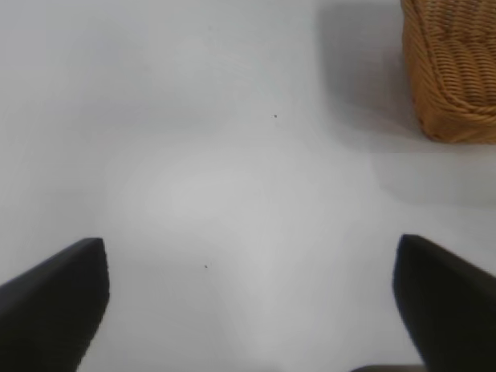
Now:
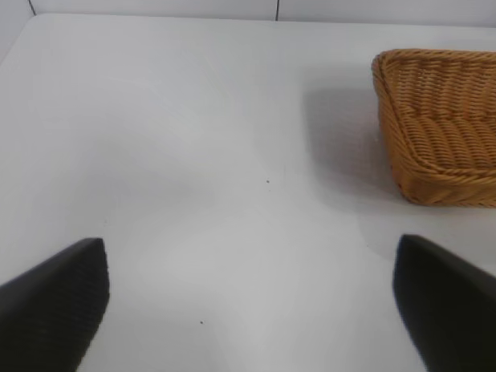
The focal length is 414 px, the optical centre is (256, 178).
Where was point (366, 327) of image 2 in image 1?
[374, 273]
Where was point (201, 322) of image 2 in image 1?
[205, 266]
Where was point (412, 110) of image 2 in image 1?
[441, 31]
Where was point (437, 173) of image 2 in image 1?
[467, 112]
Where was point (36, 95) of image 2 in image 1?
[13, 9]
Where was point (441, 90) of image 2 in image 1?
[477, 8]
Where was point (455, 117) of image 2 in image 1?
[489, 40]
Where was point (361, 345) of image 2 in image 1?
[368, 291]
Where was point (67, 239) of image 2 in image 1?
[59, 177]
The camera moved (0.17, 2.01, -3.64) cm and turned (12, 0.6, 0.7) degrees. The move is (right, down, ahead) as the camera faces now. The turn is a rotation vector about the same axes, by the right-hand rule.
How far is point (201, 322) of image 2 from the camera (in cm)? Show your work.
In image 1: (205, 266)
Lens distortion: small
Without the rotation = (205, 266) rotated by (-12, -0.6, -0.7) degrees = (199, 363)
Disparity in y = 363 - 322 = 41 px
Pixels from centre = 363 - 178 = 185 px
Depth = (focal length × move down - pixels from centre × move ahead) / disparity = (414 × 2.01 - 185 × (-3.64)) / 41 = (832.14 - (-673.4)) / 41 = 1505.54 / 41 = 36.7 cm
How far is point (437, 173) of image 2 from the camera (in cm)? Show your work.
In image 1: (467, 112)
Lens distortion: small
Without the rotation = (467, 112) rotated by (-12, -0.6, -0.7) degrees = (459, 197)
Disparity in y = 197 - 173 = 24 px
Pixels from centre = 197 - 178 = 19 px
Depth = (focal length × move down - pixels from centre × move ahead) / disparity = (414 × 2.01 - 19 × (-3.64)) / 24 = (832.14 - (-69.16)) / 24 = 901.3 / 24 = 37.6 cm
